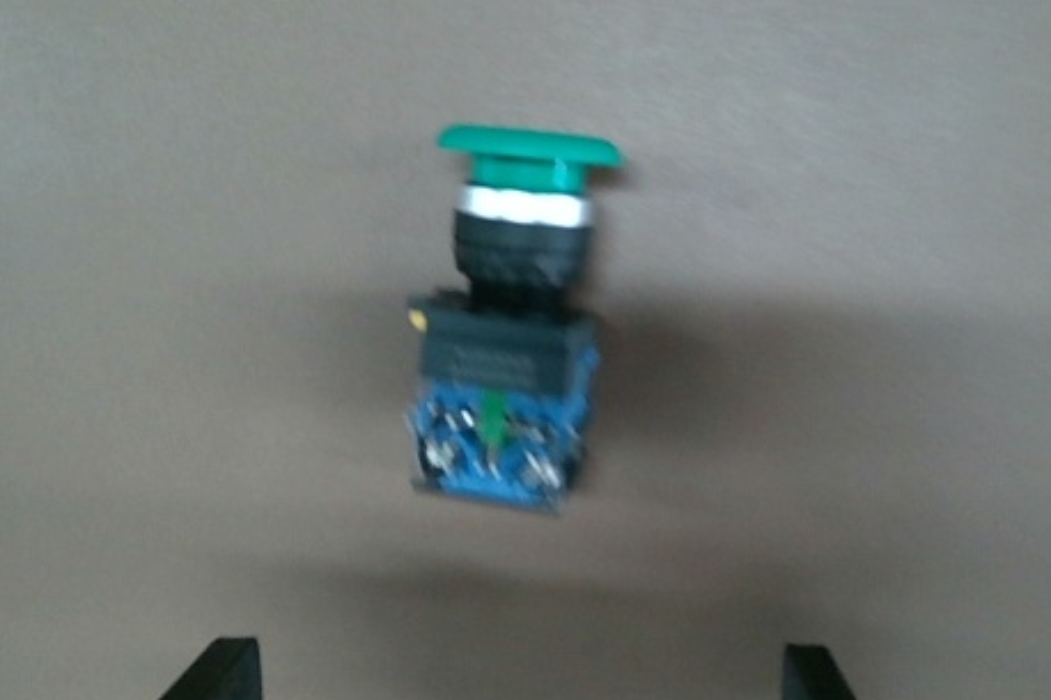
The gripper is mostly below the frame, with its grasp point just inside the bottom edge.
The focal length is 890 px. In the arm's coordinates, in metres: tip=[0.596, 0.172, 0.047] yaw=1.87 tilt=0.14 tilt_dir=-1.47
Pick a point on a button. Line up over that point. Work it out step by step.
Button: at (512, 327)
Going straight down, the gripper lands at: (571, 572)
Error right in the picture ≈ -0.007 m
Error up in the picture ≈ 0.062 m
Picture right, in the arm's axes = (cos(yaw), sin(yaw)) = (cos(1.87), sin(1.87)) = (-0.295, 0.956)
Picture up, in the arm's axes = (-sin(yaw), cos(yaw)) = (-0.956, -0.295)
Move = error right × picture right + error up × picture up = -0.007 × (-0.295, 0.956) + 0.062 × (-0.956, -0.295) = (-0.057, -0.025) m
Goal = tip + move = (0.596, 0.172) + (-0.057, -0.025) = (0.539, 0.147) m
Distance to move = √((-0.057)² + (-0.025)²) = 0.062 m
Already lined up (within 0.02 m)? 0.062 ≥ 0.02, so no
